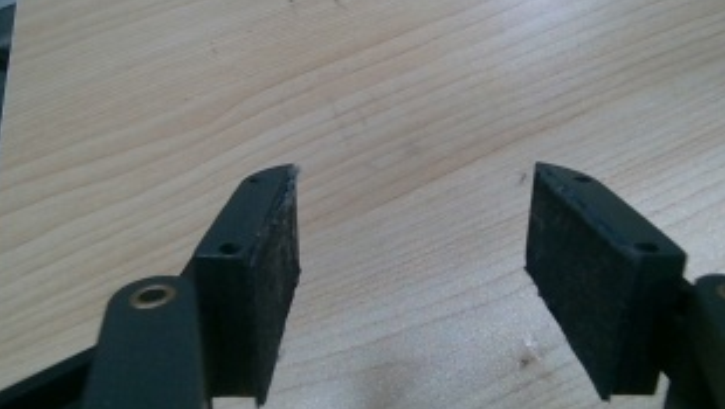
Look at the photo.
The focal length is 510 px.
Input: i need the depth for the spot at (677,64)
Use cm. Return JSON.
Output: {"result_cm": 18.5}
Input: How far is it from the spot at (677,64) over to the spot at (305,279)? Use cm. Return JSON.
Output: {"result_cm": 15.7}
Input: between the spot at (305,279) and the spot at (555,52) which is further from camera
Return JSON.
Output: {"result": "spot at (555,52)"}
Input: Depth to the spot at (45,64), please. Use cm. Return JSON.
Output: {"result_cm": 25.6}
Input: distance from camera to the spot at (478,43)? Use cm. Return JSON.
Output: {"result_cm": 20.9}
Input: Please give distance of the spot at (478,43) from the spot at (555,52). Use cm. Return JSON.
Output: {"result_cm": 3.1}
